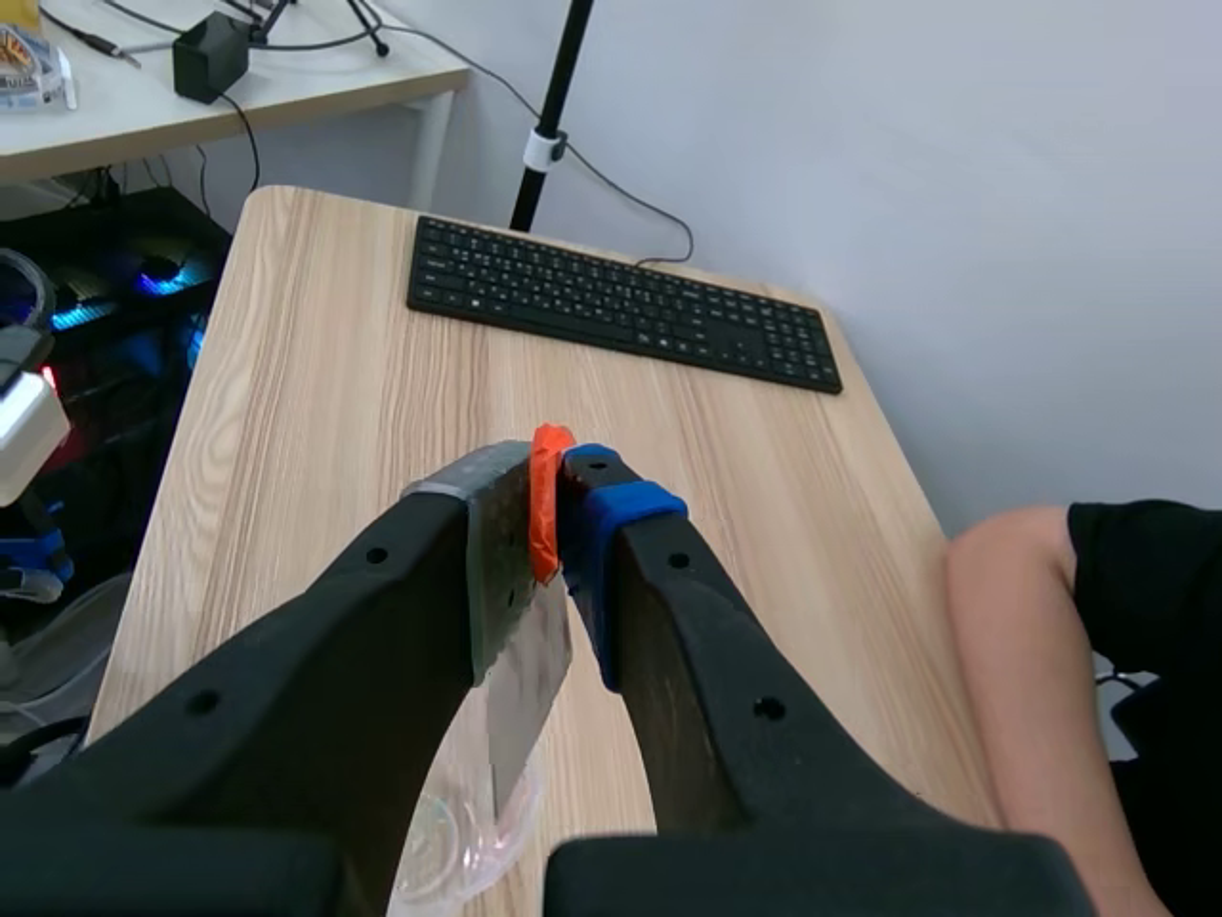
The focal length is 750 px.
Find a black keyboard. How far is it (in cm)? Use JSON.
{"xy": [478, 276], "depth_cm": 64.0}
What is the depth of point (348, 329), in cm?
56.7
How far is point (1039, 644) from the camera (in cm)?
50.3
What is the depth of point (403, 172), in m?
1.004
